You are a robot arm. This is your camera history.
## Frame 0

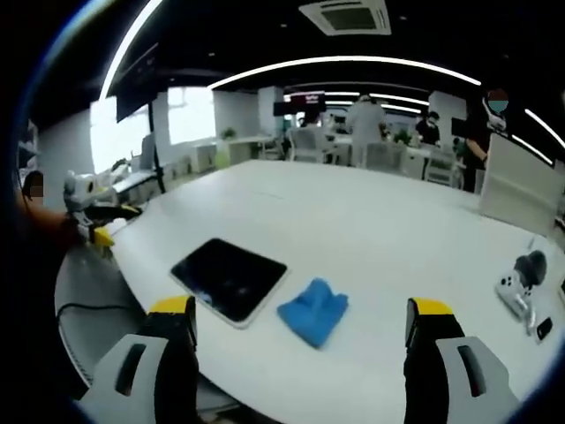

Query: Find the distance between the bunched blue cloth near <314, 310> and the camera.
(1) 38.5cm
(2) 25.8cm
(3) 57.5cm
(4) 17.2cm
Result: 2
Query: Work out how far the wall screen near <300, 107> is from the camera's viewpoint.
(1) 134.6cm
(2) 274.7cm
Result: 2
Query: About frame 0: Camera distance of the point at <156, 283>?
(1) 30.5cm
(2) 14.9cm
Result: 1
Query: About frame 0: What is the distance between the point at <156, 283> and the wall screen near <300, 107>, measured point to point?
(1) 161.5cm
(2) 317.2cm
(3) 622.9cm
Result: 2
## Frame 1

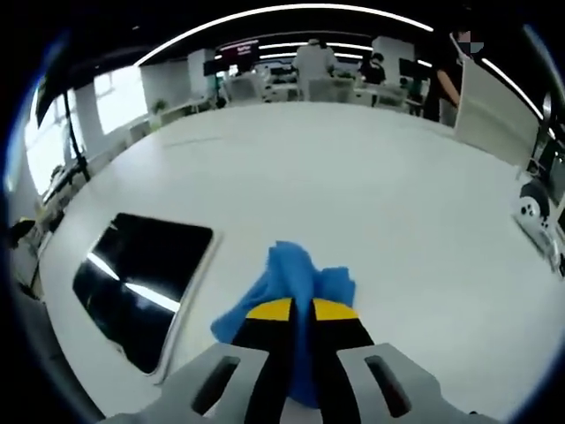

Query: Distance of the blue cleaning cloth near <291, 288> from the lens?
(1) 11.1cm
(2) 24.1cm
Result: 1
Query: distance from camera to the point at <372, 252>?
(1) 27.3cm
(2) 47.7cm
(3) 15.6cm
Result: 3
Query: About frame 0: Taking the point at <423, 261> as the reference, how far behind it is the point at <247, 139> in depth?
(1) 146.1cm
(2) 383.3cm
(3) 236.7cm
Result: 2
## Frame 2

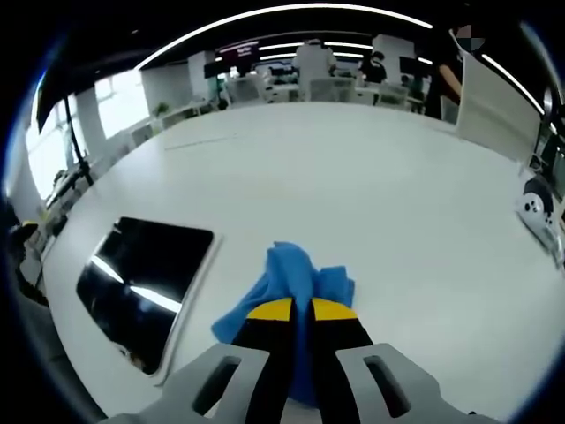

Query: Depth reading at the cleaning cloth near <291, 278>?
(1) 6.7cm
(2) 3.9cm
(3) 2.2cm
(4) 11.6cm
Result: 4
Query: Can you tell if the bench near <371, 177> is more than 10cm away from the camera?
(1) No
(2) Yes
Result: 2
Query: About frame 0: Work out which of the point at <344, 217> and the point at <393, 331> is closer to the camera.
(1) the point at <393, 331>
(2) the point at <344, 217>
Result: 1
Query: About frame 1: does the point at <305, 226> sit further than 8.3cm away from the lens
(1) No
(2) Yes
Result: 2
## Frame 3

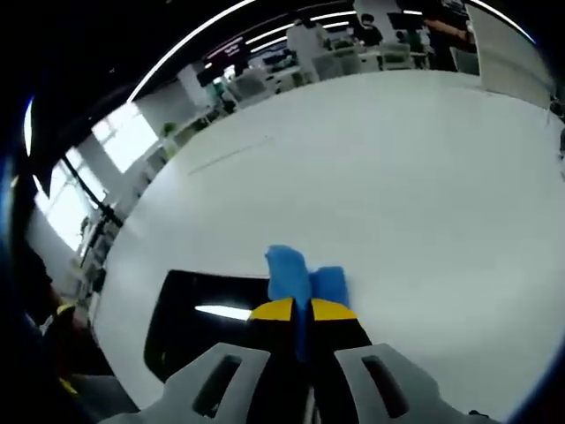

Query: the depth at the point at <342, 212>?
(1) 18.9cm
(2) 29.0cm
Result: 1
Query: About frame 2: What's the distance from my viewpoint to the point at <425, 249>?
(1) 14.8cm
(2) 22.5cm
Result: 1
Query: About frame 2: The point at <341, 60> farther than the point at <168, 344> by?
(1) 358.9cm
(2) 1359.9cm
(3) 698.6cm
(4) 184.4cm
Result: 1
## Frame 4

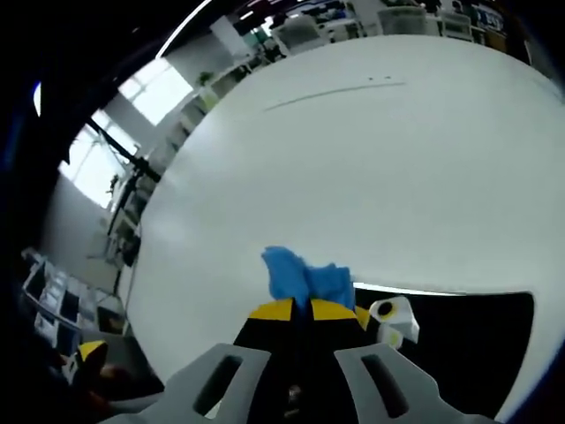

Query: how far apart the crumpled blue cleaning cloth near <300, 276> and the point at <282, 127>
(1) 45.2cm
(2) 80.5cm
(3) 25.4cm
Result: 3
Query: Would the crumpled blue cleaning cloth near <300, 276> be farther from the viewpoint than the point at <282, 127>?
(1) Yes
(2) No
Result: 2
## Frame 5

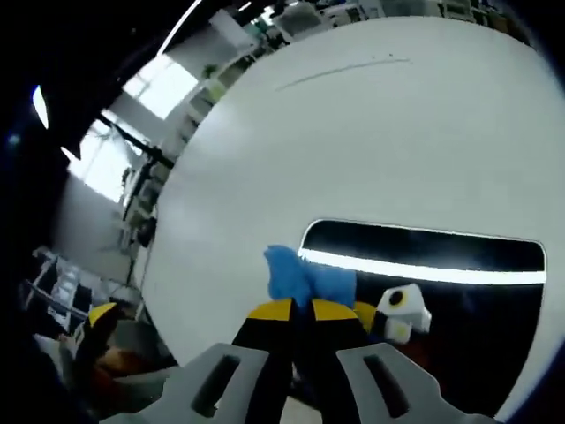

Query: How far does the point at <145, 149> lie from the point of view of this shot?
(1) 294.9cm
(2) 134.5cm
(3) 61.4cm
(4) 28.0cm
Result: 3
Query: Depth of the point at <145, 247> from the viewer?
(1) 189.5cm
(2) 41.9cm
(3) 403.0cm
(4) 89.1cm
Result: 2
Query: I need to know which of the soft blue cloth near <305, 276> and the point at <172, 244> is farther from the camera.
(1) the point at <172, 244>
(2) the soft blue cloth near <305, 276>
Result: 1
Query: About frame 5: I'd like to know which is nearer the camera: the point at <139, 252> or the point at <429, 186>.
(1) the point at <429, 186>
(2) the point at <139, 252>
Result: 1
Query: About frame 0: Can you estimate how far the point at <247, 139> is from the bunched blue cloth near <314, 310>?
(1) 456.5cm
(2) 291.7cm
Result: 1
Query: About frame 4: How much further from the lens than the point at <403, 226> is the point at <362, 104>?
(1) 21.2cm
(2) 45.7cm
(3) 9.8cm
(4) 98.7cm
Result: 3
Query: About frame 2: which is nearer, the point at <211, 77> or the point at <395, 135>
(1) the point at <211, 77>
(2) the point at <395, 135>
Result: 2
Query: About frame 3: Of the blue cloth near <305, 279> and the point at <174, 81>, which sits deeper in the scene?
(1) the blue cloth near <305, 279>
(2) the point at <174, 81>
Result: 2
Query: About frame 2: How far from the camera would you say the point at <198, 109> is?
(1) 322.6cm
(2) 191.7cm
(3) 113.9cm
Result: 1
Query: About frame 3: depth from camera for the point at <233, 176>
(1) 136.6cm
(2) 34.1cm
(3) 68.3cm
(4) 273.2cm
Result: 2
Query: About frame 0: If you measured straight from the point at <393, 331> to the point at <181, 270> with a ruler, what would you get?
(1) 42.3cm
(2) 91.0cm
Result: 1
